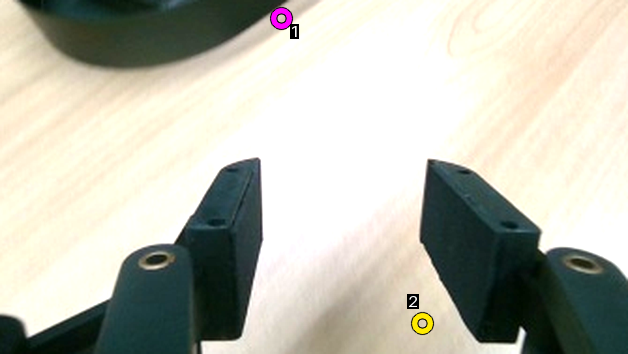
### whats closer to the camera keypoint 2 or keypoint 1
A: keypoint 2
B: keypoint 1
A

